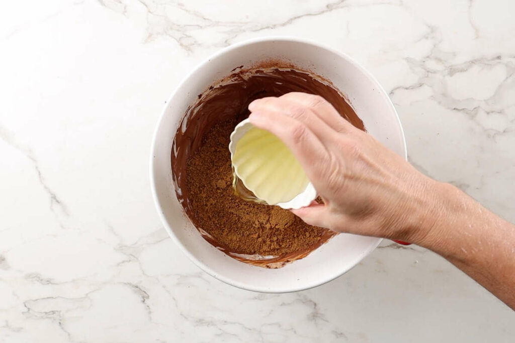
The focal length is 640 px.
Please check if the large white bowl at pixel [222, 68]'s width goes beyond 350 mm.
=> No
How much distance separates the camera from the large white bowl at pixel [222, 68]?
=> 624 mm
